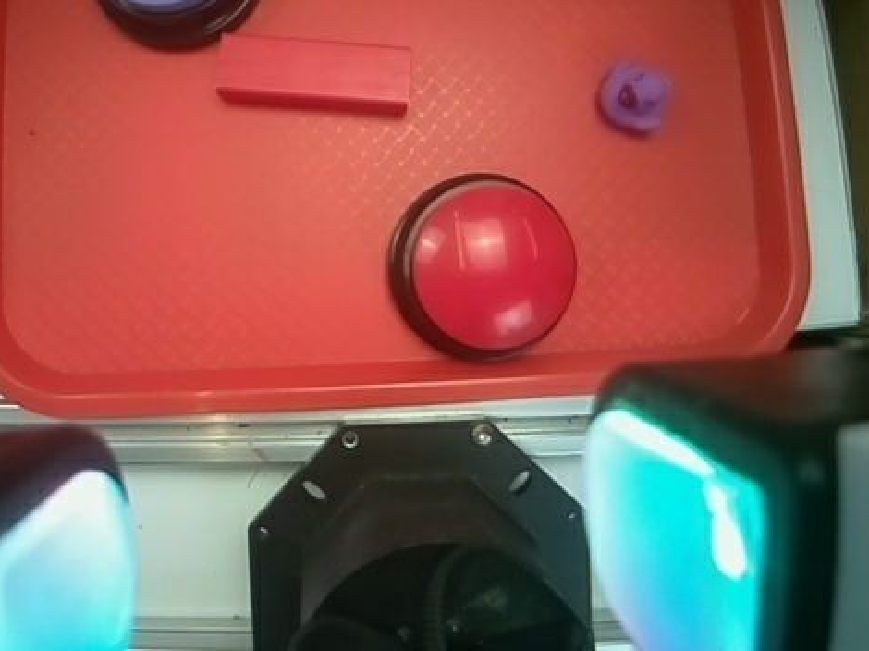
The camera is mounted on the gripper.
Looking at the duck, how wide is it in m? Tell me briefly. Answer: About 0.034 m.
